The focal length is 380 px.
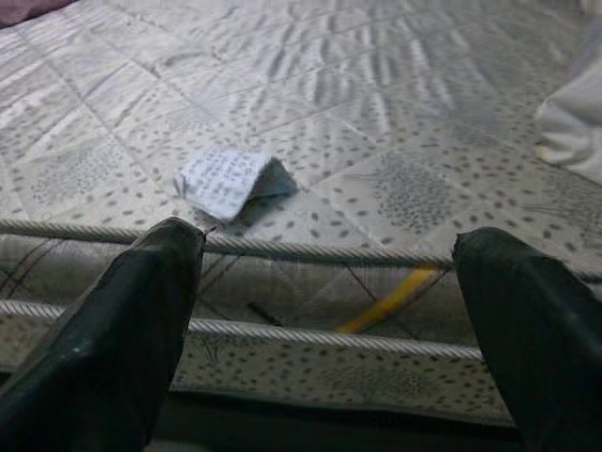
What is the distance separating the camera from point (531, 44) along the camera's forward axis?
57.7 cm

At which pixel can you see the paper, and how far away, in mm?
[231, 182], 289 mm

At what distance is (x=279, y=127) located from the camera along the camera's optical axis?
39.6 cm

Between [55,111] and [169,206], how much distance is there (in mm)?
244

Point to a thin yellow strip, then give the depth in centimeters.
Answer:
[389, 302], 27.0 centimeters

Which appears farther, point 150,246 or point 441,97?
point 441,97

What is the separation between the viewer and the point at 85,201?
318mm

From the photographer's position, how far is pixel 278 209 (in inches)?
11.98

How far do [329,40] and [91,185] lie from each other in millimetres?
428

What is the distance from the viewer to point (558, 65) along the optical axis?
1.695 feet

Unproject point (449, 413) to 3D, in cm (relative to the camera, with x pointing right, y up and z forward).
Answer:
(13.8, -17.5, 35.3)

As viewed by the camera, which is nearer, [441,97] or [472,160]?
[472,160]

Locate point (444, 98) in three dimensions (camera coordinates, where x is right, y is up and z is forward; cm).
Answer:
(16.7, 14.6, 44.2)

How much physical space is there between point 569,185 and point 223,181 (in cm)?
28.9

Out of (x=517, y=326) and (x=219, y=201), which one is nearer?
(x=517, y=326)

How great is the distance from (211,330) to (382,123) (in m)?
0.265

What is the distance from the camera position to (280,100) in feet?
1.448

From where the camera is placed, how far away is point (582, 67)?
34.9 cm

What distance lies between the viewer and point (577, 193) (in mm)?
315
